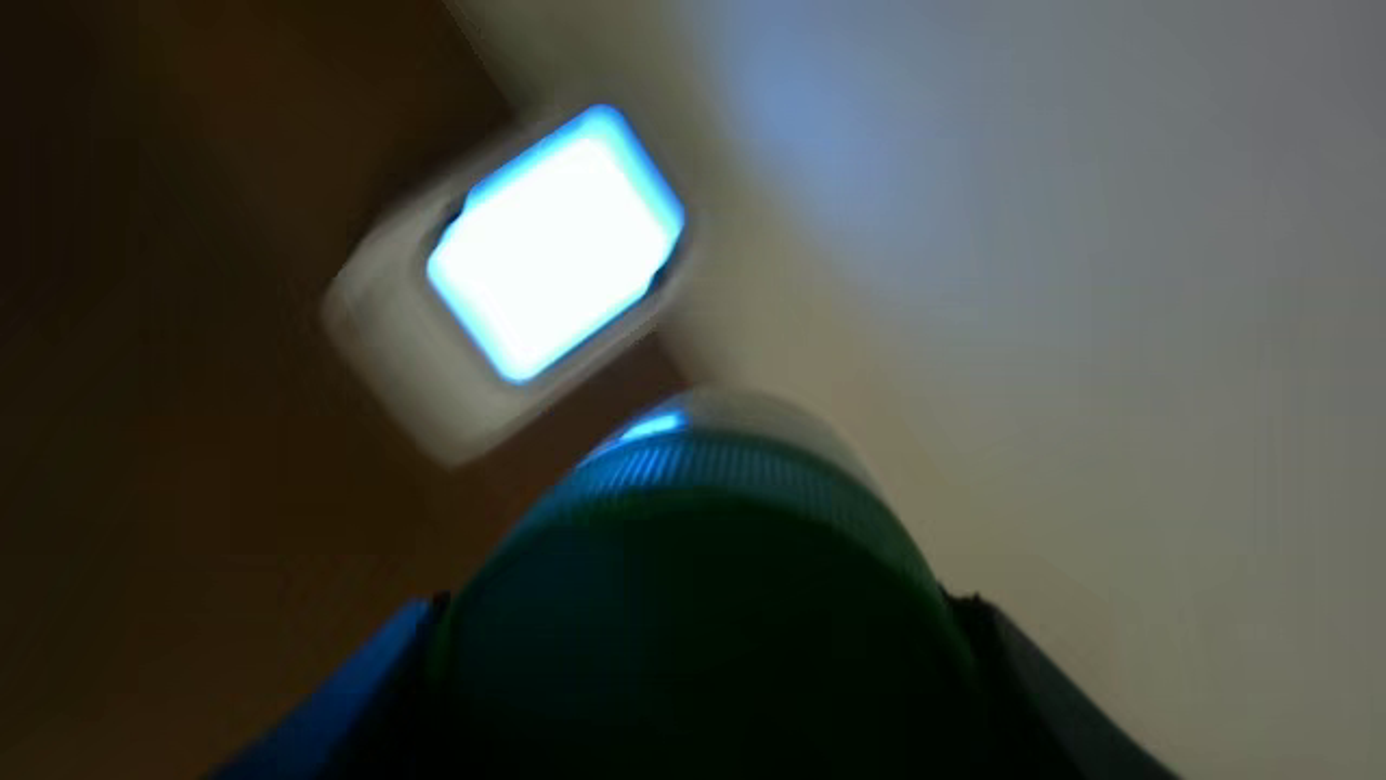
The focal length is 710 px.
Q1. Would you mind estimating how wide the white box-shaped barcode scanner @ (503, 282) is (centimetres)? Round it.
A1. Approx. 10 centimetres.

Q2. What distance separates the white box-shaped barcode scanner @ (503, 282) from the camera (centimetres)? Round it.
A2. Approx. 28 centimetres.

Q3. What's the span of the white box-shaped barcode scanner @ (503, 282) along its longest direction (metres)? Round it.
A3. Approx. 0.16 metres.

